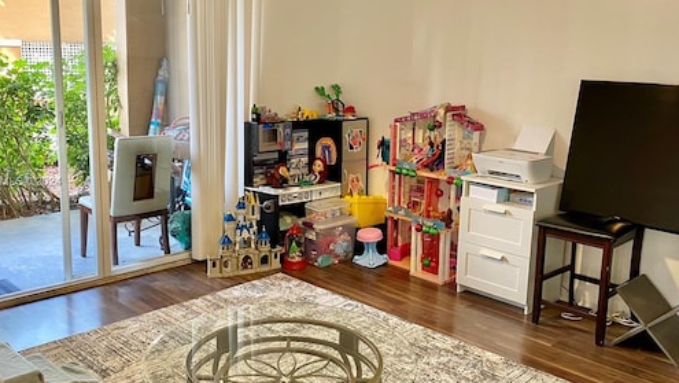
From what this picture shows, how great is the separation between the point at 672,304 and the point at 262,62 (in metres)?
3.01

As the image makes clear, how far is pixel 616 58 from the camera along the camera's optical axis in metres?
3.65

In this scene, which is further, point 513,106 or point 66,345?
point 513,106

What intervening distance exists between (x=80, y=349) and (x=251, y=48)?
2389 mm

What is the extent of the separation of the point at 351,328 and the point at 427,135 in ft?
7.08

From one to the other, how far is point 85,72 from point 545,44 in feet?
9.03

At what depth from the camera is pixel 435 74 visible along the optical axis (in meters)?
4.54

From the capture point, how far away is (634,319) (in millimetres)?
3674

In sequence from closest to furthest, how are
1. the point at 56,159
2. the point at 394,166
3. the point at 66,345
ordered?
1. the point at 66,345
2. the point at 56,159
3. the point at 394,166

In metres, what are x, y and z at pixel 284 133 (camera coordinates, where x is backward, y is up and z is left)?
(-4.60, 0.41, 0.39)

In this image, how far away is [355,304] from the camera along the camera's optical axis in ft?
12.7

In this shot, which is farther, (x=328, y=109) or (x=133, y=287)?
(x=328, y=109)

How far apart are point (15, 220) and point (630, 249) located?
352 cm

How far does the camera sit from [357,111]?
198 inches

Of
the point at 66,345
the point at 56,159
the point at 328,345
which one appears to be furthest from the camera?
the point at 56,159

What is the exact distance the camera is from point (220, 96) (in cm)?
439

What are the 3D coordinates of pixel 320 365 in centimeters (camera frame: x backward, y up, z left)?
(-237, -63, 7)

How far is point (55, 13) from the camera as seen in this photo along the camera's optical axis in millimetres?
3664

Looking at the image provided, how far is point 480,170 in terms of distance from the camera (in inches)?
155

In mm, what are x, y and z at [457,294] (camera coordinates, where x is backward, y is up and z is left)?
(-4081, -639, -732)

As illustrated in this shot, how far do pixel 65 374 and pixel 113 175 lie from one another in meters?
1.72

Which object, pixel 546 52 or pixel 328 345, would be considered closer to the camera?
pixel 328 345

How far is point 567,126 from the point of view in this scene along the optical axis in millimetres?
3876
